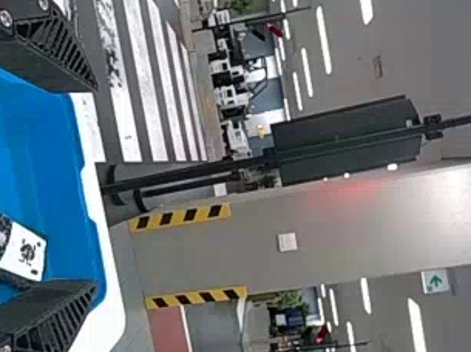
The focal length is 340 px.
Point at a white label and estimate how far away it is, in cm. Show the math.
Pixel: (22, 260)
Endpoints: (18, 275), (33, 233)
Size in the image = √((33 − 18)² + (275 − 233)²) = 45 px
Physical size ≈ 5.6 cm
Depth = focal length × physical size / size in the image = 340 × 5.6 / 45 = 42.3 cm
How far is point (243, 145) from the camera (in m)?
9.741
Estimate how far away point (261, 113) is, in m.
10.379
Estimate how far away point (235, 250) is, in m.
2.490
